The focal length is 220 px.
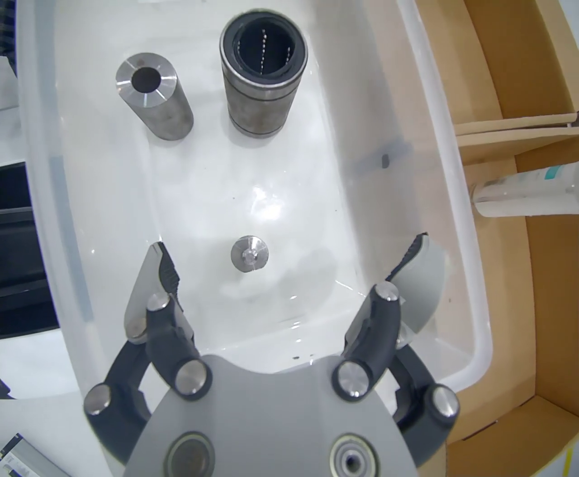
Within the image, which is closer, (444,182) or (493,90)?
(444,182)

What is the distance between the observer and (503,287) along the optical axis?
221 mm

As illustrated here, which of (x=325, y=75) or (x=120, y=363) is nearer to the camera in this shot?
(x=120, y=363)

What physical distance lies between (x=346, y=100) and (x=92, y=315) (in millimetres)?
277

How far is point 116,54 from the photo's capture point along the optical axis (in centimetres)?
17.3

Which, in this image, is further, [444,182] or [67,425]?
[67,425]

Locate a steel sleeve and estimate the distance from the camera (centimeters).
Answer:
[154, 101], 13.2 centimeters

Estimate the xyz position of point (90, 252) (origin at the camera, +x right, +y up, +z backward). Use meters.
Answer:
(-0.155, -0.020, -0.173)

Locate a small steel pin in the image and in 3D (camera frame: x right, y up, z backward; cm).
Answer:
(250, 253), at (-1.9, -1.6, -14.1)

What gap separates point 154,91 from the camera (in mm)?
132

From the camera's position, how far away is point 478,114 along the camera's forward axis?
0.719 ft

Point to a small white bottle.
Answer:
(524, 194)

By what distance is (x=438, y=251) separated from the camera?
0.089 m

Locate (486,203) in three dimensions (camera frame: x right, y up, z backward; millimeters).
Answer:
(206, 24, -198)

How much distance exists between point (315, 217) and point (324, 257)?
3.8 cm

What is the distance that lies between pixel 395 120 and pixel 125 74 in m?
0.171

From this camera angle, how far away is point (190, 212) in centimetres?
18.3

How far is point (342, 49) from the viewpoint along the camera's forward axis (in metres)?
0.162

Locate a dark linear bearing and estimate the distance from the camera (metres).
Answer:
[262, 86], 0.121 metres

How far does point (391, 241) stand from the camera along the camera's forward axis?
0.528 feet

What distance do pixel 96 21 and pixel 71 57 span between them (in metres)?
0.039
